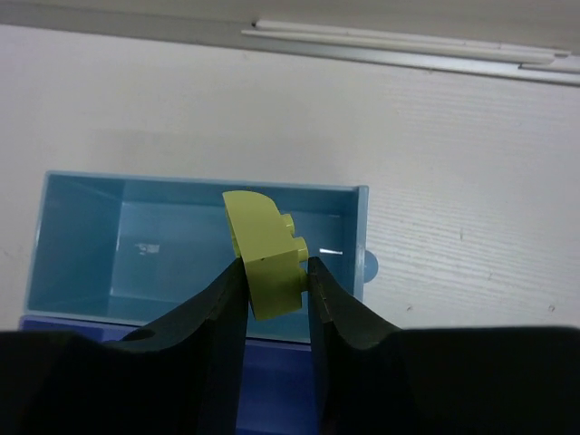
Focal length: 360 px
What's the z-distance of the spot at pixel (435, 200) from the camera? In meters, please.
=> 0.235 m
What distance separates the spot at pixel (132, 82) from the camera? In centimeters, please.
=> 27.0 cm
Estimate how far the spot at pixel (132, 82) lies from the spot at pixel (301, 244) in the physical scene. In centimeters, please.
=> 21.6 cm
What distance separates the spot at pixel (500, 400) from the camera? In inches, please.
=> 1.2 in
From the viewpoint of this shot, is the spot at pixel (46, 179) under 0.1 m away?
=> no
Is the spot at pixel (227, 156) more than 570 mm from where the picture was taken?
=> no
